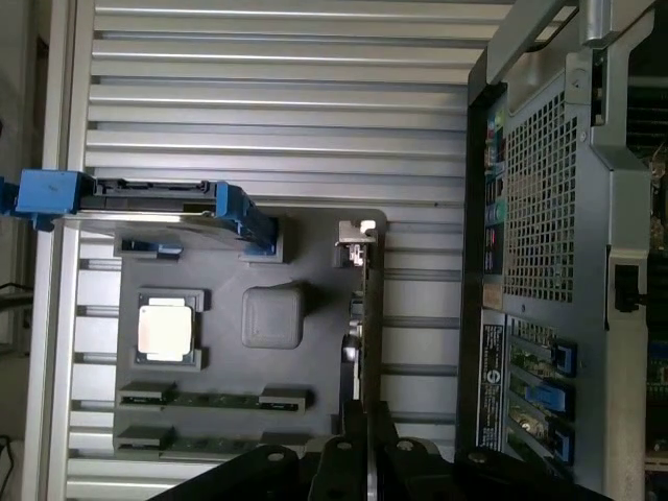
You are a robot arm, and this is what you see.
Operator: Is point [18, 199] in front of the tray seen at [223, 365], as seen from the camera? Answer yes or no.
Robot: yes
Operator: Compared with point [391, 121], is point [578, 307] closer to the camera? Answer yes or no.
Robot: yes
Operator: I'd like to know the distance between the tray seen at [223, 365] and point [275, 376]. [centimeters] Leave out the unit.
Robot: 4.3
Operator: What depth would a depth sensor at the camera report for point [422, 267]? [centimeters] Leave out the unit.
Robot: 34.5
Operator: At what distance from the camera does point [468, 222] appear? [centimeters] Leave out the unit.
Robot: 32.6
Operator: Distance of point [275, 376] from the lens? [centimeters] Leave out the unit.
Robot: 33.5
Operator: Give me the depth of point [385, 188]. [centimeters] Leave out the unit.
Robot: 34.9
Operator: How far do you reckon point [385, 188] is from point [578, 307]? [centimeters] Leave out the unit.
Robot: 19.1
